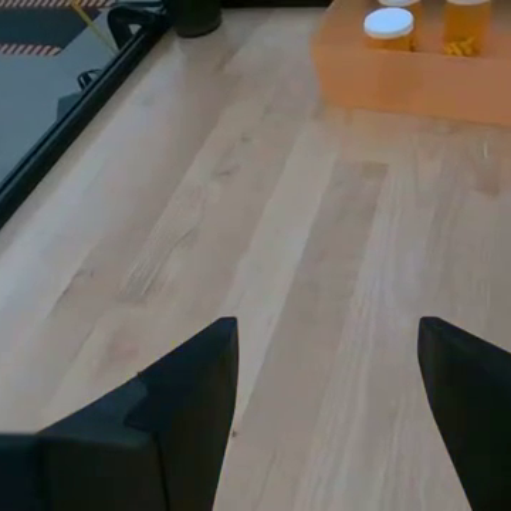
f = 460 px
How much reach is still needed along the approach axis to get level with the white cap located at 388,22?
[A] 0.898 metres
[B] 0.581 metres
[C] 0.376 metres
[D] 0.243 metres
C
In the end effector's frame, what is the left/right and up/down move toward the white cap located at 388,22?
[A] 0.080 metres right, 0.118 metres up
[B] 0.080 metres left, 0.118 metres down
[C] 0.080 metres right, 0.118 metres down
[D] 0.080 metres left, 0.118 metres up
A
